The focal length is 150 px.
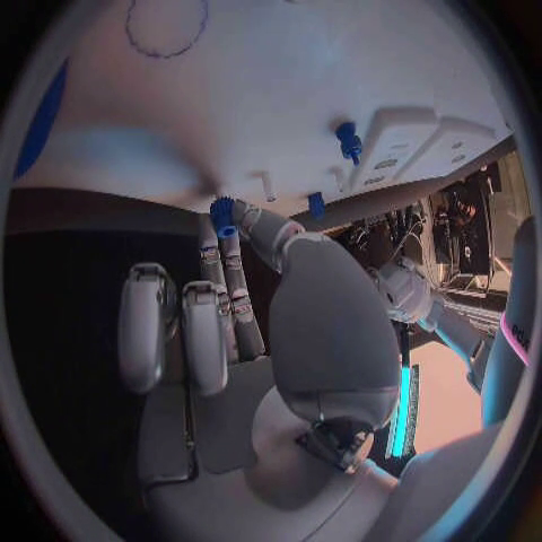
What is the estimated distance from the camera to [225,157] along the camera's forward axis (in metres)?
0.083

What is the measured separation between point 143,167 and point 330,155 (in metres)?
0.130

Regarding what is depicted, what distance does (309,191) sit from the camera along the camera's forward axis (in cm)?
17.0

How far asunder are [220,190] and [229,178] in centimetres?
1.5

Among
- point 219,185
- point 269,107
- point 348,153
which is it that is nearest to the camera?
point 269,107

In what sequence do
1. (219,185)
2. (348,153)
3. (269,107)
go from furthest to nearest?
1. (219,185)
2. (348,153)
3. (269,107)

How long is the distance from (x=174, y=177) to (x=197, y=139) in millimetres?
32

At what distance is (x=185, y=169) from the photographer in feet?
0.262

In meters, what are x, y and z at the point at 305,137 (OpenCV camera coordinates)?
(0.024, -0.068, 0.081)

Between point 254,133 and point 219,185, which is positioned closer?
point 254,133

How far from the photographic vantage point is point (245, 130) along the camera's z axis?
0.067 m

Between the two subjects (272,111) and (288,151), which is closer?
(272,111)

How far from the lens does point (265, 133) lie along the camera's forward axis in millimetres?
73

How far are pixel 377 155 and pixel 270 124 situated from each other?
9.5 centimetres

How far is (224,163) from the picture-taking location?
8.8 cm

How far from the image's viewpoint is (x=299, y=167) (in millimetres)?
116

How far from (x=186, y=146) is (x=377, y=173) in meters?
0.176

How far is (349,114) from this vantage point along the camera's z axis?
0.063 metres

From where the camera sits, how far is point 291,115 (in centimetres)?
6.3

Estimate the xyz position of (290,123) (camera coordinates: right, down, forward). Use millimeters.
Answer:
(13, -65, 68)

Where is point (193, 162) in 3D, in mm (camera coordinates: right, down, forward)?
(-44, -53, 76)
